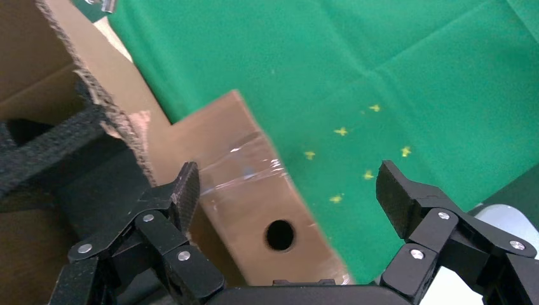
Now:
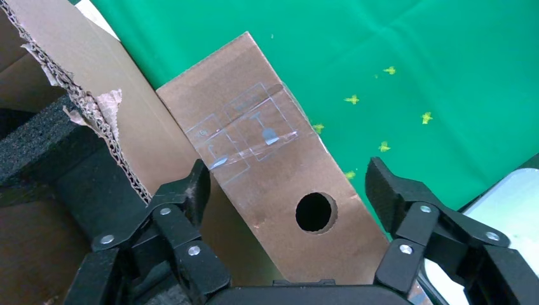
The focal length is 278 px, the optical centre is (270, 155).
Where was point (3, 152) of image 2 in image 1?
[19, 159]
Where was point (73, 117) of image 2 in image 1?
[109, 130]
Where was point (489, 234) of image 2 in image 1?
on the gripper
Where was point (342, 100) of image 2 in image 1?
[332, 131]
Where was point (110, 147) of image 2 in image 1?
[139, 157]
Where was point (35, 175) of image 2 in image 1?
[43, 183]
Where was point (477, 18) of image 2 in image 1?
[448, 69]
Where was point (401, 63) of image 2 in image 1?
[384, 102]
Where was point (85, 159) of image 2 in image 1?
[89, 171]
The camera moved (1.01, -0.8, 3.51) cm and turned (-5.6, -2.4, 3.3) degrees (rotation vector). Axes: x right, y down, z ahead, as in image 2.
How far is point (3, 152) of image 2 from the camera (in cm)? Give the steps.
Match in image 1: (19, 159)
Lens distortion: small
Corrected for the turn = (19, 159) rotated by (5.6, 2.4, -3.3) degrees = (39, 146)
Parallax in x = 39 - 3 = 36 px
Pixels from centre = 39 - 270 = -231 px
Depth = (focal length × move right - pixels from centre × move ahead) / parallax = (278 × 1.01 - (-231) × 3.51) / 36 = (280.78 - (-810.81)) / 36 = 1091.59 / 36 = 30.3 cm
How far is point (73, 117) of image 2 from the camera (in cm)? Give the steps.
Match in image 1: (109, 130)
Lens distortion: small
Corrected for the turn = (109, 130) rotated by (5.6, 2.4, -3.3) degrees = (120, 112)
Parallax in x = 120 - 73 = 47 px
Pixels from centre = 120 - 270 = -150 px
Depth = (focal length × move right - pixels from centre × move ahead) / parallax = (278 × 1.01 - (-150) × 3.51) / 47 = (280.78 - (-526.5)) / 47 = 807.28 / 47 = 17.2 cm
